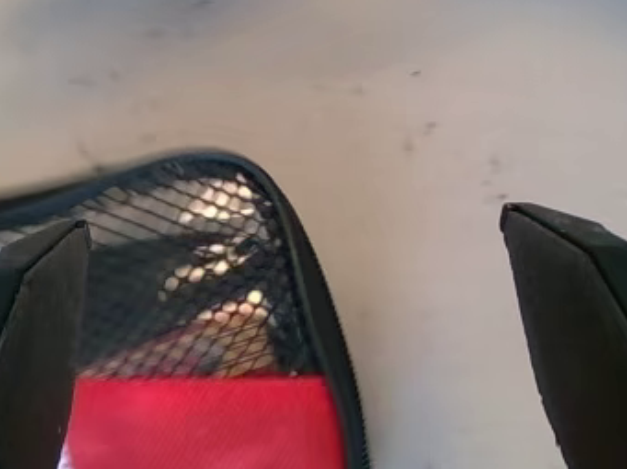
In the real scene, pixel (604, 208) and pixel (118, 111) are separated by 176 mm, point to point.
Pixel (493, 111) appears at a camera distance of 266 mm.
The estimated depth of pixel (118, 111) from the camera is 276 mm.
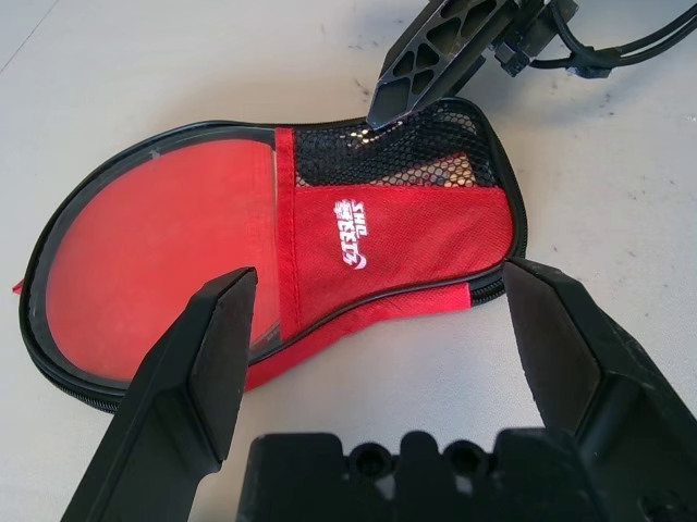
In the real scene, pixel (612, 60) and the case located at (272, 272) are separated by 196 mm, point to point.
Pixel (210, 345) appears at a camera distance of 88 mm.
The estimated depth of the case located at (272, 272) from the camera is 212 mm.
